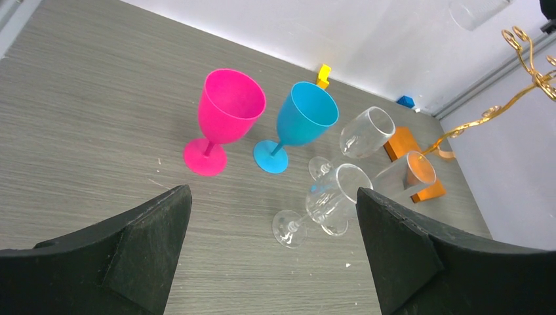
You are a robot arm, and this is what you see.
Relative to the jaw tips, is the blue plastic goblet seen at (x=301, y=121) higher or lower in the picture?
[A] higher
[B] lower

[A] higher

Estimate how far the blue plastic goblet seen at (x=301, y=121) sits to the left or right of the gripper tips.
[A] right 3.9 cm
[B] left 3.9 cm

[A] right 3.9 cm

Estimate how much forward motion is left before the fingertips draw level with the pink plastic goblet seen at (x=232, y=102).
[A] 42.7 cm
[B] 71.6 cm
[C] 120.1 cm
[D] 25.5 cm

[D] 25.5 cm

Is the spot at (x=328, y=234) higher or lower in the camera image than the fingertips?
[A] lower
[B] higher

[A] lower

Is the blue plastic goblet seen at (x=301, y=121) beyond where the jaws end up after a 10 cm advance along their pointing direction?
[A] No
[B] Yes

[B] Yes

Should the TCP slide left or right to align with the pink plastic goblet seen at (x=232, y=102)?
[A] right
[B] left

[B] left

